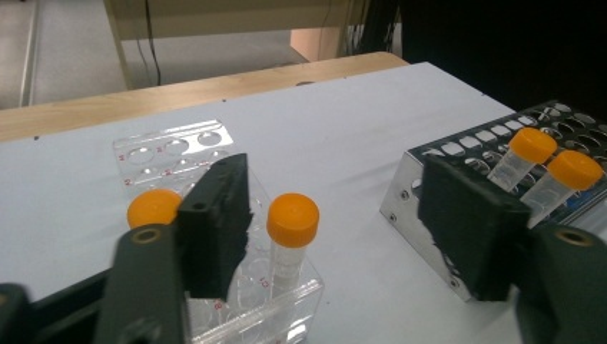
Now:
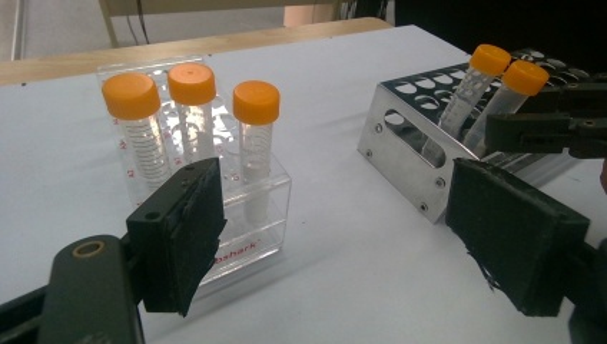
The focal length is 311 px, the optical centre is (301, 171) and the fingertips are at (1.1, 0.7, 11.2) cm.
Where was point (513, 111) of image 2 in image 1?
[558, 201]
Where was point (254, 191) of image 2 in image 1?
[284, 302]
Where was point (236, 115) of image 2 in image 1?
[272, 235]
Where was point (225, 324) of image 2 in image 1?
out of view
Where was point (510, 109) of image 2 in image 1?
[555, 199]
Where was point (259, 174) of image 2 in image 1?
[290, 282]
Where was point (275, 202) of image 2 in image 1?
[305, 306]
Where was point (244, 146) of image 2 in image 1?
[275, 260]
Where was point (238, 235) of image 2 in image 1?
[265, 338]
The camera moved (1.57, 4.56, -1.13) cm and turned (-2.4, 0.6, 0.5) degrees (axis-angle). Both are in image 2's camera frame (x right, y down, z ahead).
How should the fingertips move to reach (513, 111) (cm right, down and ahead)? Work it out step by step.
In image 1: (558, 201)
Lens distortion: small
With the camera's turn undone = (558, 201) rotated by (2.4, -0.6, -0.5) degrees = (552, 185)
Parallax in y = 185 - 111 = 74 px
Pixels from centre = 185 - 171 = 14 px
Depth = (focal length × move down - pixels from centre × move ahead) / parallax = (311 × 4.56 - 14 × (-1.13)) / 74 = (1418.16 - (-15.82)) / 74 = 1433.98 / 74 = 19.4 cm
Right of the camera = (x - centre x) × depth / focal length = (513 - 301) × 19.4 / 311 = 13.2 cm
Down from the camera = (y - centre y) × depth / focal length = (111 - 171) × 19.4 / 311 = -3.7 cm
From the fingertips = (right, down, depth) - fingertips = (13.2, -3.7, 19.4) - (1.1, 0.7, 11.2) = (12.1, -4.4, 8.2) cm
Between the fingers? no
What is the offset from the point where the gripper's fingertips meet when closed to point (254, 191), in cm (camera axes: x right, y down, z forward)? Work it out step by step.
In image 1: (284, 302)
Lens distortion: small
With the camera's turn undone = (284, 302) rotated by (2.4, -0.6, -0.5) degrees = (282, 287)
Parallax in y = 287 - 191 = 96 px
Pixels from centre = 287 - 171 = 116 px
Depth = (focal length × move down - pixels from centre × move ahead) / parallax = (311 × 4.56 - 116 × (-1.13)) / 96 = (1418.16 - (-131.08)) / 96 = 1549.24 / 96 = 16.1 cm
Right of the camera = (x - centre x) × depth / focal length = (254 - 301) × 16.1 / 311 = -2.4 cm
Down from the camera = (y - centre y) × depth / focal length = (191 - 171) × 16.1 / 311 = 1.0 cm
From the fingertips = (right, down, depth) - fingertips = (-2.4, 1.0, 16.1) - (1.1, 0.7, 11.2) = (-3.5, 0.3, 4.9) cm
Between the fingers? no
